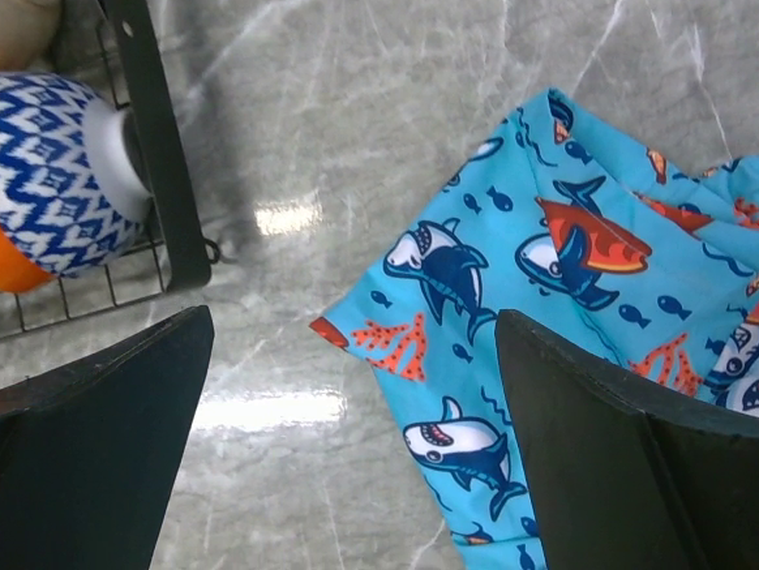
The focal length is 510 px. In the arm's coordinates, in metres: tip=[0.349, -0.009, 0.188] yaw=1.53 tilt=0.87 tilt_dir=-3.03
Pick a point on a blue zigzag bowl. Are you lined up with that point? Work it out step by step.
Blue zigzag bowl: at (59, 181)
Spot straight below the gripper: (405, 283)
Gap right in the picture ≈ -0.158 m
Gap up in the picture ≈ 0.052 m
Picture right, in the arm's axes = (cos(yaw), sin(yaw)) = (cos(1.53), sin(1.53)) = (0.041, 0.999)
Picture up, in the arm's axes = (-sin(yaw), cos(yaw)) = (-0.999, 0.041)
Move = gap right * picture right + gap up * picture up = -0.158 * (0.041, 0.999) + 0.052 * (-0.999, 0.041) = (-0.058, -0.156) m
New position = tip + move = (0.349, -0.009) + (-0.058, -0.156) = (0.291, -0.165) m
Length of the move = sqrt((-0.058)^2 + (-0.156)^2) = 0.166 m
Lined up (within 0.02 m)? 0.166 >= 0.02, so no
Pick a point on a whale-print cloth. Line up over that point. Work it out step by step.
Whale-print cloth: at (569, 226)
Spot straight below the gripper: (405, 283)
Gap right in the picture ≈ 0.087 m
Gap up in the picture ≈ 0.033 m
Picture right, in the arm's axes = (cos(yaw), sin(yaw)) = (cos(1.53), sin(1.53)) = (0.041, 0.999)
Picture up, in the arm's axes = (-sin(yaw), cos(yaw)) = (-0.999, 0.041)
Move = gap right * picture right + gap up * picture up = 0.087 * (0.041, 0.999) + 0.033 * (-0.999, 0.041) = (-0.029, 0.088) m
New position = tip + move = (0.349, -0.009) + (-0.029, 0.088) = (0.320, 0.079) m
Length of the move = sqrt((-0.029)^2 + 0.088^2) = 0.093 m
Already lined up (within 0.02 m)? 0.093 >= 0.02, so no
